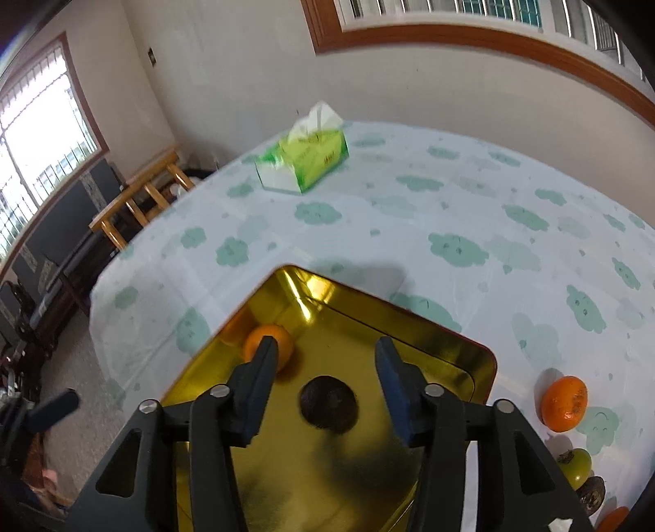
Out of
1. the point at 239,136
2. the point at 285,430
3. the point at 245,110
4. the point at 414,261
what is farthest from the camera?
the point at 239,136

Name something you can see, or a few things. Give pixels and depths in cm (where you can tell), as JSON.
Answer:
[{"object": "dark wrinkled fruit", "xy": [328, 403], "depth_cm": 14.4}, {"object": "wooden stool", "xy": [157, 196], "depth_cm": 68.3}, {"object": "green fruit", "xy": [577, 467]}, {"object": "cloud-print cloth", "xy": [450, 229], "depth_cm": 25.0}, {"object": "green tissue pack", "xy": [305, 166], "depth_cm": 33.3}, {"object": "gold metal tray", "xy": [450, 340], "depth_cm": 13.6}]

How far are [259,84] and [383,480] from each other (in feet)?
4.363

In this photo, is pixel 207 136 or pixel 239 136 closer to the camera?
pixel 239 136

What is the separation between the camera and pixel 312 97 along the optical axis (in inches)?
31.12

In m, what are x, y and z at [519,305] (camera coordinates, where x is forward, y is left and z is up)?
(0.176, -0.174, -0.025)

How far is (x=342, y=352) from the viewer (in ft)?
0.621

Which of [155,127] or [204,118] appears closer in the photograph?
[204,118]

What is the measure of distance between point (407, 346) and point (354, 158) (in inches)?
13.49

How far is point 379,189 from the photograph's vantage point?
0.323 m

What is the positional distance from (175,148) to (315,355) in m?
2.047

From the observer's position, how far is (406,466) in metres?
0.125

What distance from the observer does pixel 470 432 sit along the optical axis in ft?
0.205

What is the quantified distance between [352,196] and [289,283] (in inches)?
7.00

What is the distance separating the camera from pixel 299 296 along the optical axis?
0.713 ft

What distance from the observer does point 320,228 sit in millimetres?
293

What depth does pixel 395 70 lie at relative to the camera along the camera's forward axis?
20.86 inches

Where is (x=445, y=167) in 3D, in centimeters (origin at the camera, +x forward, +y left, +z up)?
(33.4, -18.6, 17.2)
